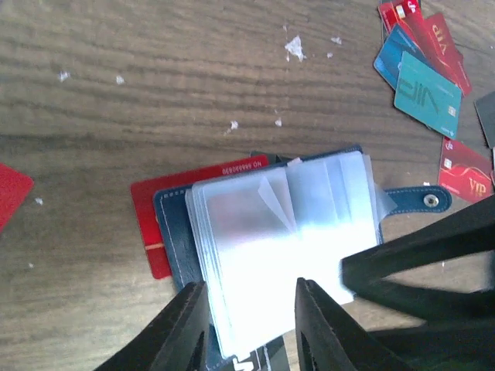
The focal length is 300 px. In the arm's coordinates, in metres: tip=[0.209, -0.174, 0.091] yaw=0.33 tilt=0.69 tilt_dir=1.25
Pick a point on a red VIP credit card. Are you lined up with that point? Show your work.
Red VIP credit card: at (16, 185)
Where the gripper would land if it went straight down: (190, 266)
Offset right in the picture ≈ -0.080 m
Offset up in the picture ≈ 0.041 m
Picture right, in the arm's axes = (cos(yaw), sin(yaw)) = (cos(0.33), sin(0.33)) = (0.946, 0.324)
Picture up, in the arm's axes = (-sin(yaw), cos(yaw)) = (-0.324, 0.946)
Move = offset right · picture right + offset up · picture up = -0.080 · (0.946, 0.324) + 0.041 · (-0.324, 0.946) = (-0.089, 0.013) m
Goal = tip + move = (0.209, -0.174) + (-0.089, 0.013) = (0.120, -0.161) m
Distance to move = √((-0.089)² + 0.013²) = 0.090 m
Lined up (within 0.02 m)? 0.090 ≥ 0.02, so no
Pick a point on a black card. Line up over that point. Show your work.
Black card: at (482, 106)
Where the gripper would land if it went straight down: (190, 266)
Offset right in the picture ≈ 0.315 m
Offset up in the picture ≈ 0.142 m
Picture right, in the arm's axes = (cos(yaw), sin(yaw)) = (cos(0.33), sin(0.33)) = (0.946, 0.324)
Picture up, in the arm's axes = (-sin(yaw), cos(yaw)) = (-0.324, 0.946)
Move = offset right · picture right + offset up · picture up = 0.315 · (0.946, 0.324) + 0.142 · (-0.324, 0.946) = (0.252, 0.236) m
Goal = tip + move = (0.209, -0.174) + (0.252, 0.236) = (0.461, 0.062) m
Distance to move = √(0.252² + 0.236²) = 0.345 m
Lined up before moving (within 0.02 m)? 0.345 ≥ 0.02, so no
